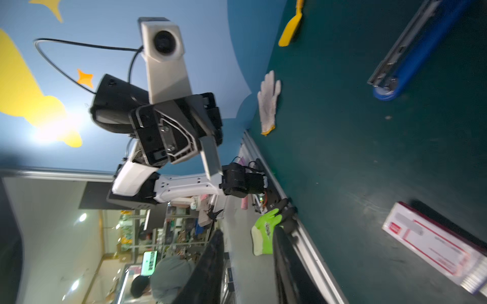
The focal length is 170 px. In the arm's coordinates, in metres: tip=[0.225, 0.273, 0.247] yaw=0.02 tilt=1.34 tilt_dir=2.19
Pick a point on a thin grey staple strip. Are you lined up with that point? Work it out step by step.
Thin grey staple strip: at (210, 155)
Where the gripper would land if lowered straight down: (448, 232)
Error right in the image: about -0.033 m
Error up in the image: about 0.057 m
Image right, in the arm's axes = (cos(yaw), sin(yaw)) = (cos(0.02), sin(0.02)) = (1.000, 0.020)
Image up, in the arm's axes = (-sin(yaw), cos(yaw)) = (-0.020, 1.000)
Move = error right * image right + error up * image up = -0.033 * (1.000, 0.020) + 0.057 * (-0.020, 1.000) = (-0.034, 0.056) m
Target = tip + move = (0.225, 0.273) + (-0.034, 0.056) = (0.191, 0.329) m
Length of the move = sqrt((-0.034)^2 + 0.056^2) = 0.066 m
Lined up (within 0.02 m)? 0.066 >= 0.02, so no
